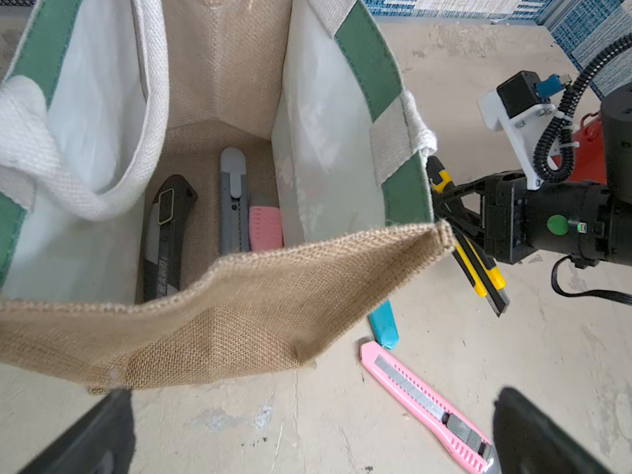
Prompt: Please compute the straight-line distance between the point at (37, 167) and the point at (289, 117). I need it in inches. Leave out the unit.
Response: 8.5

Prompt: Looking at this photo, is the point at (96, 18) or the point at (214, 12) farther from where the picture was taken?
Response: point at (214, 12)

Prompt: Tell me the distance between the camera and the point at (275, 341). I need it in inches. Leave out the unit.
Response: 13.0

